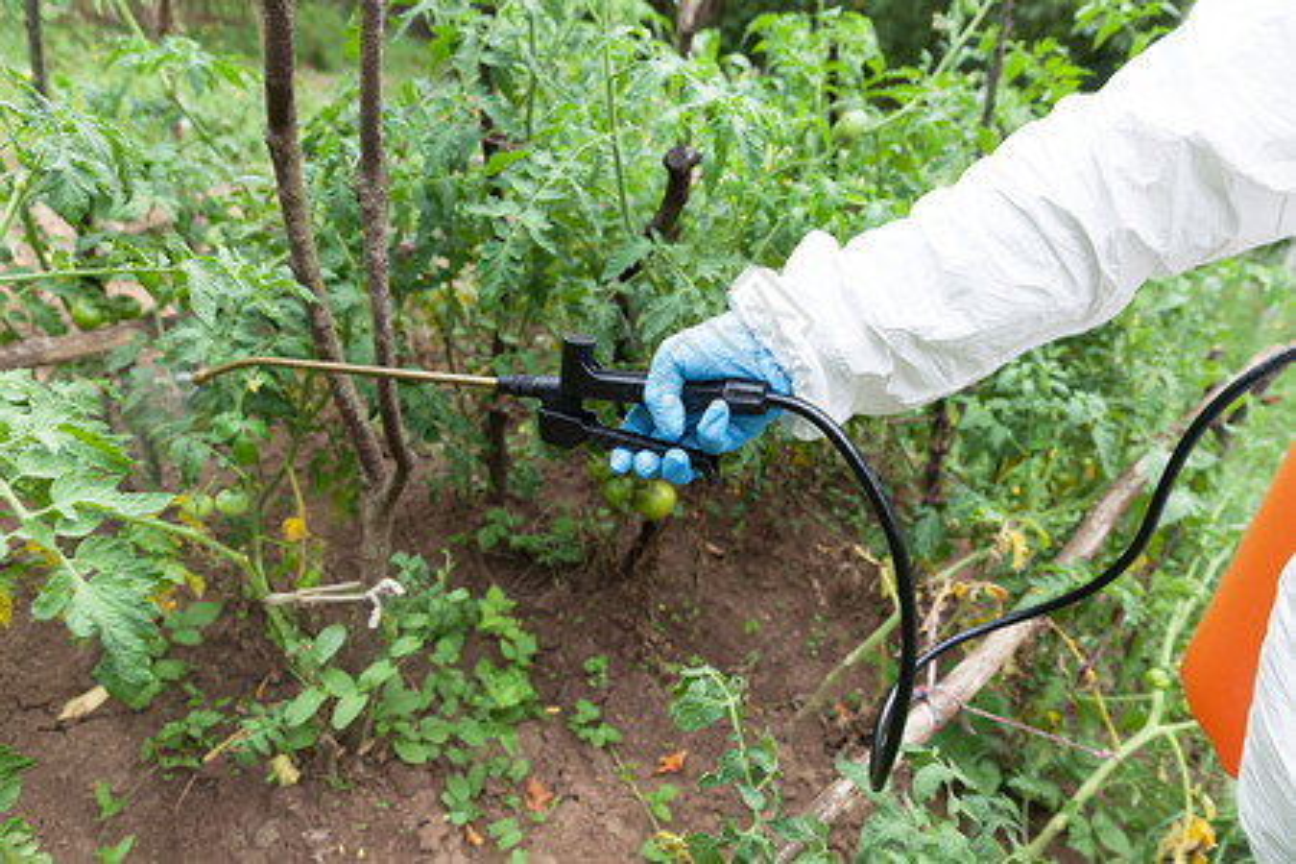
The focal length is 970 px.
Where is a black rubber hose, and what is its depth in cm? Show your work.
Pixel: (902, 580)
Edges: (816, 407), (885, 784)
Span in pixels = sqrt((885 - 816)^2 + (784 - 407)^2) = 383 px
Actual span: about 24.0 cm
Distance = focal length * actual span / span in pixels = 970 * 24.0 / 383 = 60.8 cm
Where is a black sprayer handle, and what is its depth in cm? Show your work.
Pixel: (629, 393)
Edges: (496, 390), (767, 410)
Span in pixels = sqrt((767 - 496)^2 + (410 - 390)^2) = 272 px
Actual span: about 16.9 cm
Distance = focal length * actual span / span in pixels = 970 * 16.9 / 272 = 60.3 cm
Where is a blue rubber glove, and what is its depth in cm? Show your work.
Pixel: (709, 424)
Edges: (623, 473), (750, 332)
Span in pixels = sqrt((750 - 623)^2 + (473 - 332)^2) = 190 px
Actual span: about 12.7 cm
Distance = focal length * actual span / span in pixels = 970 * 12.7 / 190 = 64.8 cm
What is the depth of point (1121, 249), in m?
0.608
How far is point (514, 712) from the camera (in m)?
0.916
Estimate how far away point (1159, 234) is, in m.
0.606
